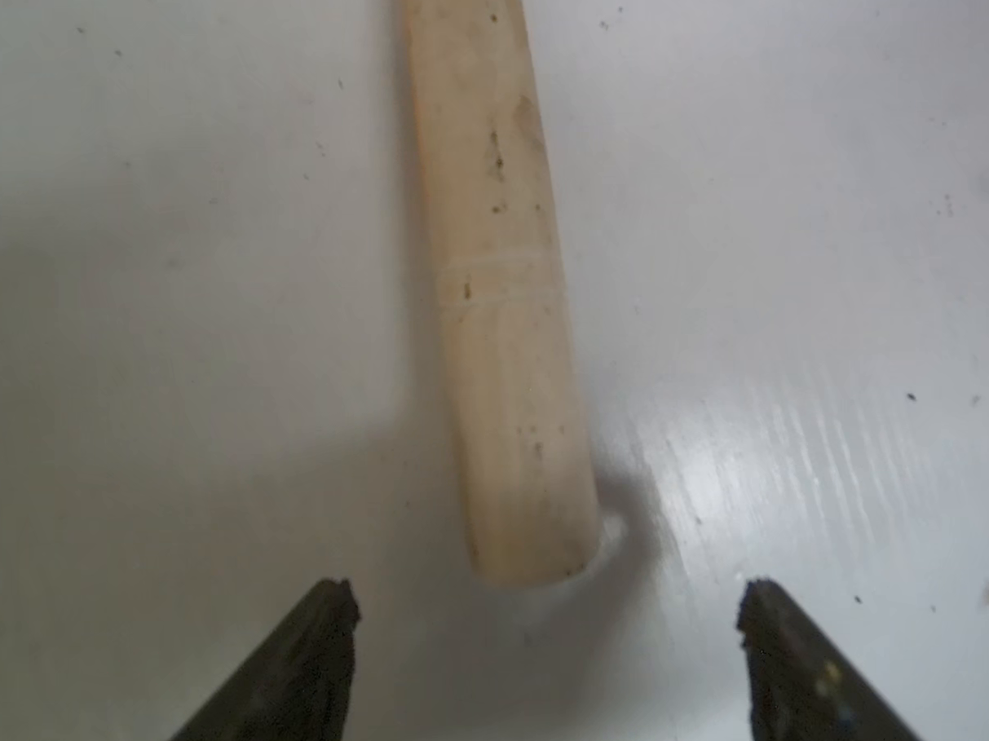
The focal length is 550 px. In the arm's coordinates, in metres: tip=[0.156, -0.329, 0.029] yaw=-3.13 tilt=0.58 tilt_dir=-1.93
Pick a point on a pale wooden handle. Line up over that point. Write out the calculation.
Pale wooden handle: pixel (531, 503)
Going straight down, the gripper lands at: (530, 567)
Gap right in the picture ≈ -0.005 m
Gap up in the picture ≈ 0.019 m
Picture right, in the arm's axes = (cos(yaw), sin(yaw)) = (cos(-3.13), sin(-3.13)) = (-1.000, -0.012)
Picture up, in the arm's axes = (-sin(yaw), cos(yaw)) = (0.012, -1.000)
Move = gap right · picture right + gap up · picture up = -0.005 · (-1.000, -0.012) + 0.019 · (0.012, -1.000) = (0.005, -0.019) m
New position = tip + move = (0.156, -0.329) + (0.005, -0.019) = (0.161, -0.348) m
Distance to move = √(0.005² + (-0.019)²) = 0.01965 m
Lined up already (within 0.02 m)? 0.01965 < 0.02, so yes
